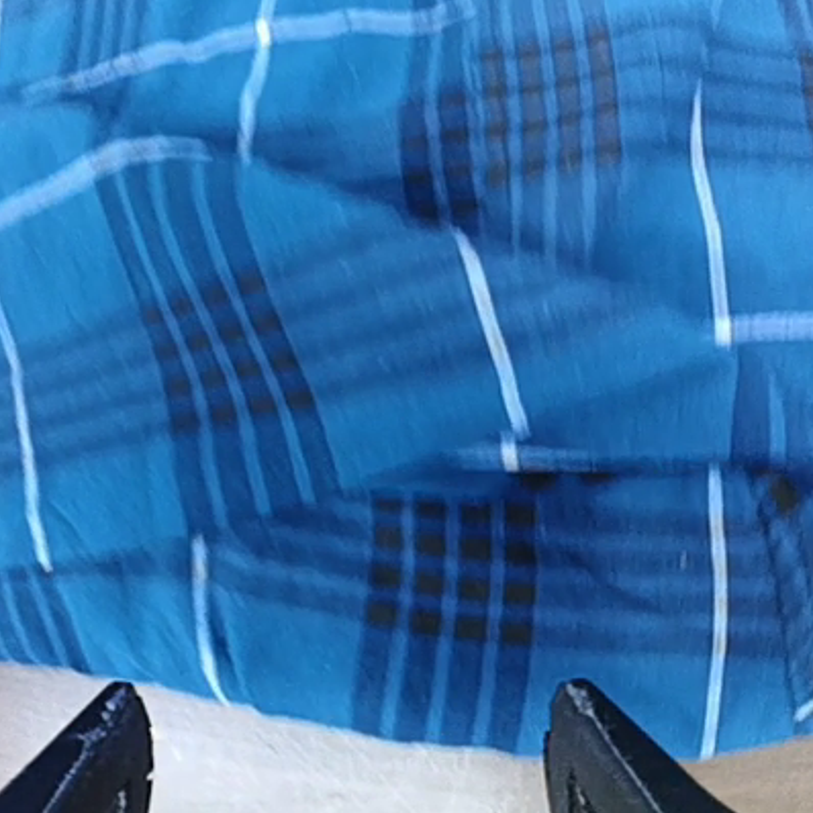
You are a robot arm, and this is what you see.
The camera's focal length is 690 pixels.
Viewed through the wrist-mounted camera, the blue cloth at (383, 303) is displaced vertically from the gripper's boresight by 3.6 cm up.
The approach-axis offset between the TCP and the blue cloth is 8.1 cm.
